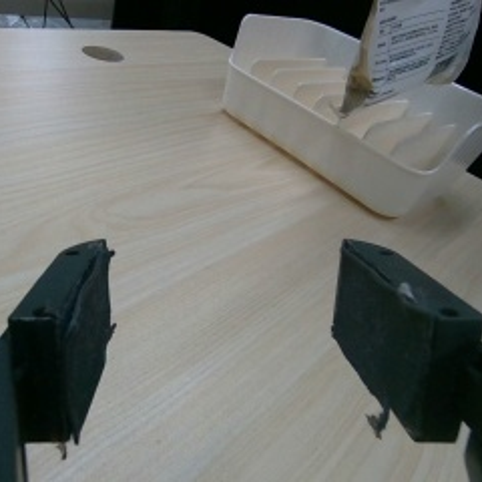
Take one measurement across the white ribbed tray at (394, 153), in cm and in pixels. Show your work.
Real size ~ 23.1 cm
Edges: (229, 64), (464, 169)
Size in the image = sqrt((464 - 229)**2 + (169 - 64)**2) = 257 px
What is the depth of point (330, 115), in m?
0.387
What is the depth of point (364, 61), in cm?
30.0
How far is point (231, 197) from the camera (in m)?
0.335
